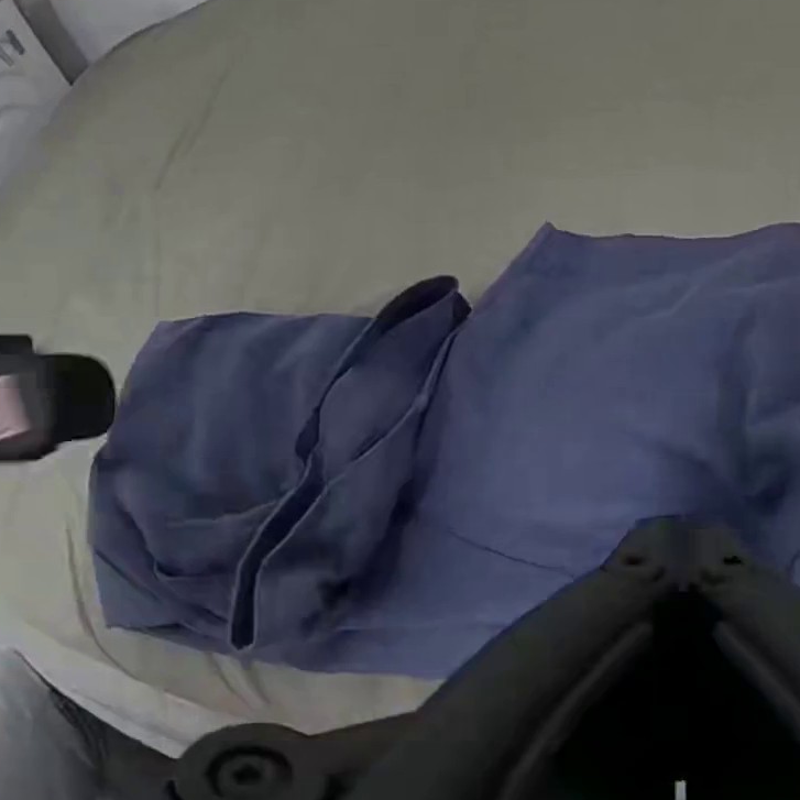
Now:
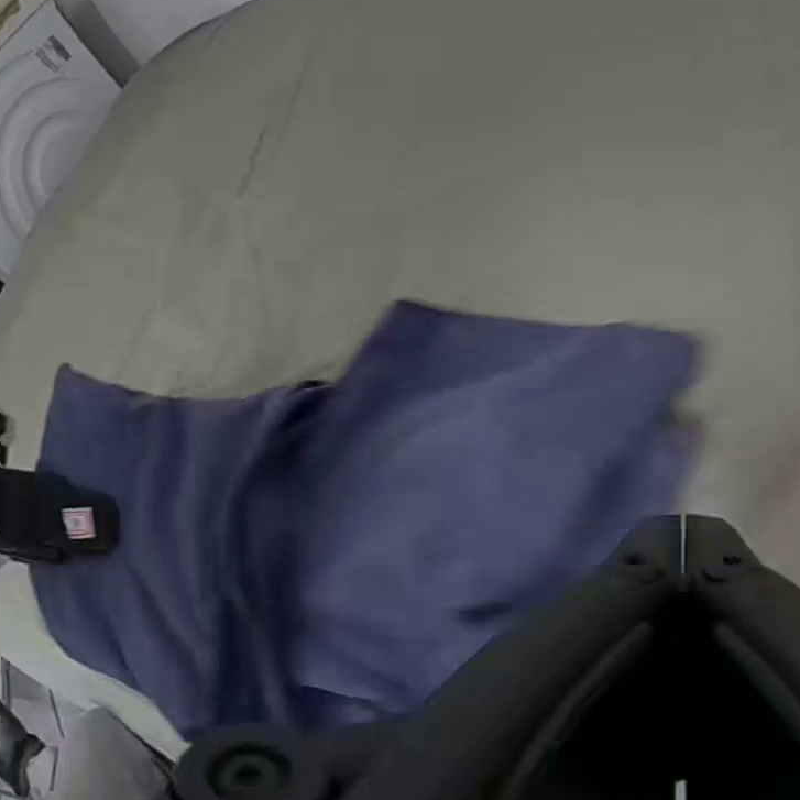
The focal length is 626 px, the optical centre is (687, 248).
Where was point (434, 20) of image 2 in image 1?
[336, 39]
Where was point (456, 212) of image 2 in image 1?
[314, 212]
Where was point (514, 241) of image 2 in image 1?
[351, 237]
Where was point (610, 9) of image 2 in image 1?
[474, 35]
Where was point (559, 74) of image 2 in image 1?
[419, 93]
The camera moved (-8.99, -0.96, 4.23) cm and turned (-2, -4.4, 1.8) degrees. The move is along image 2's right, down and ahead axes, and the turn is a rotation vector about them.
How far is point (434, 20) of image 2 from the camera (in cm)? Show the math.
In image 1: (336, 39)
Lens distortion: too large to triangulate
Depth: about 56.1 cm
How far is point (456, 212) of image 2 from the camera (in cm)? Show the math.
In image 1: (314, 212)
Lens distortion: too large to triangulate
Depth: about 36.1 cm
